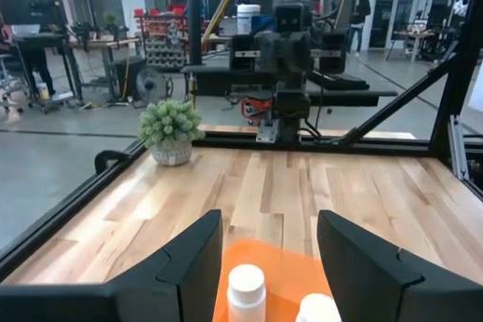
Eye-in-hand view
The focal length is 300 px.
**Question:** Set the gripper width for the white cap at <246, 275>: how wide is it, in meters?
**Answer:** 0.033 meters

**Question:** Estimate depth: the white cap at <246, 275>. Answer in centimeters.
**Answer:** 29.7 centimeters

